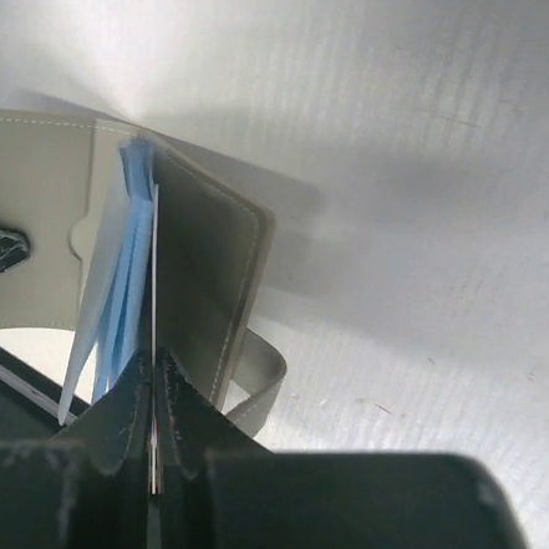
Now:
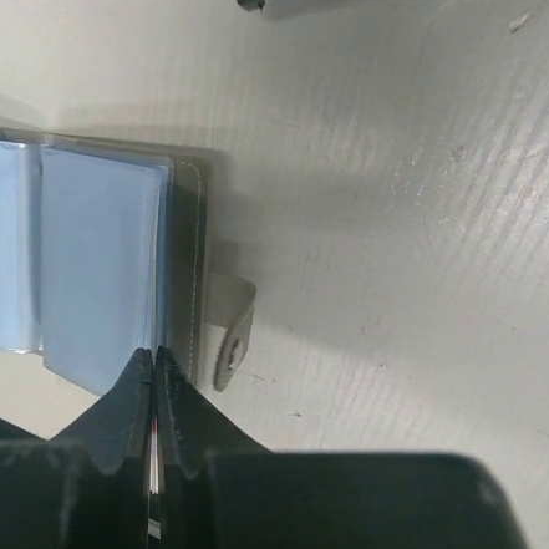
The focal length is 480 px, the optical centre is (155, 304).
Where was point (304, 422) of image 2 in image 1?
hidden
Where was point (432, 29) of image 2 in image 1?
out of view
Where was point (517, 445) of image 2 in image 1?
out of view
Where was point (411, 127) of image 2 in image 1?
out of view
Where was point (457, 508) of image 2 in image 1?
on the gripper
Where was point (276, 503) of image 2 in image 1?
on the gripper
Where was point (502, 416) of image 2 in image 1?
out of view
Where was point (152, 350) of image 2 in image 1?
moved
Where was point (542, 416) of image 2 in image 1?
out of view
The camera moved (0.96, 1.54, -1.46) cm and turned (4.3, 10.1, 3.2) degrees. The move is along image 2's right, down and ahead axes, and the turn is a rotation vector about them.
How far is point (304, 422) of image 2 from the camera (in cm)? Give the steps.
Same point in image 1: hidden, so can't triangulate
Estimated depth ≈ 18.5 cm
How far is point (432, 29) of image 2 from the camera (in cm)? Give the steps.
Same point in image 1: out of view, so can't triangulate
Estimated depth ≈ 13.2 cm
